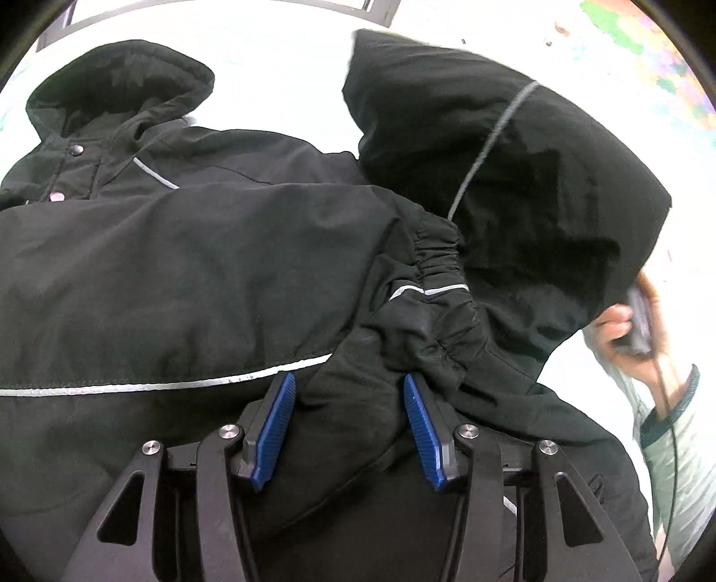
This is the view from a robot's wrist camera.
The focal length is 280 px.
### Report the point-to-point distance between the black hooded jacket located at [188, 269] and pixel [556, 433]. In centimeters, please. Return JSON.
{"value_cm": 21.1}

### camera to the black hooded jacket located at [188, 269] distance pls
In centimeters, please. Return JSON.
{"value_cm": 11.0}

### Please report the distance between the lens and pixel [257, 486]. In centimeters, please. Return JSON.
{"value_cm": 6.0}

### depth check: pixel [394, 375] beyond pixel [177, 146]? Return JSON.
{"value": false}

### Distance, pixel [394, 375] to pixel [338, 215] (centimeters)? Return JSON.
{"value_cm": 8.1}

### Please report the distance between the lens and pixel [443, 453]. In centimeters, please. Return JSON.
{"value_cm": 6.7}

### what is distance of pixel [556, 433] to the camera
In centimeters, please. Return JSON.
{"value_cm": 11.5}

### distance camera pixel [338, 215]
In centimeters, please. Return JSON.
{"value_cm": 13.5}

